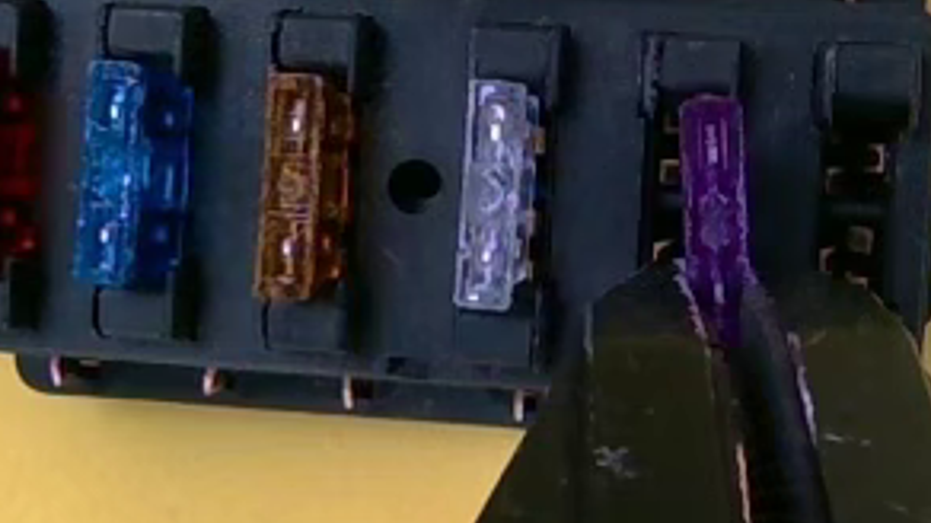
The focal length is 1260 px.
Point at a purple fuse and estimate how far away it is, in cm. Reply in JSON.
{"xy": [709, 228], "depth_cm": 10.6}
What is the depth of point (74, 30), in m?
0.120
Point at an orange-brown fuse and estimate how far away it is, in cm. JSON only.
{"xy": [291, 186], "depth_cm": 11.4}
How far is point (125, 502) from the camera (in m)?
0.143
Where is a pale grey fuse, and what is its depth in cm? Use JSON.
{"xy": [502, 196], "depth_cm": 11.2}
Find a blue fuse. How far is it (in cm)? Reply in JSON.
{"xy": [132, 173], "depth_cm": 11.4}
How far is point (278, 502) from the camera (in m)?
0.142
